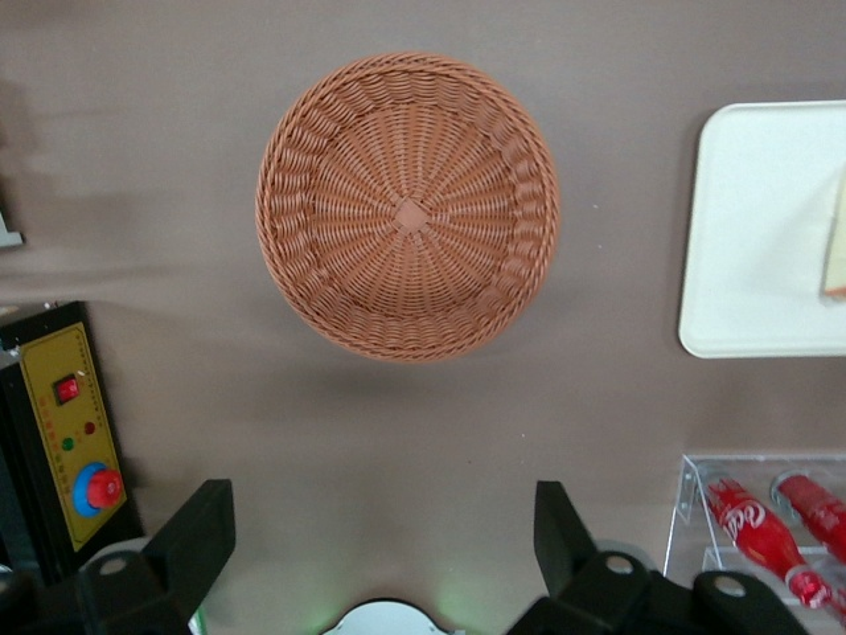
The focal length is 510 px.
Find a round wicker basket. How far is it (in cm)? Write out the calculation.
Position in the image: (406, 197)
Opposite edges: (407, 53), (407, 360)
Size in the image = 360 - 53 = 307 px
True size: about 28.7 cm
Depth = focal length * true size / size in the image = 510 * 28.7 / 307 = 47.7 cm
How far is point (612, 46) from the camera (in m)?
0.50
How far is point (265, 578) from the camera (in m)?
0.68
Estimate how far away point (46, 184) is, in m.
0.54
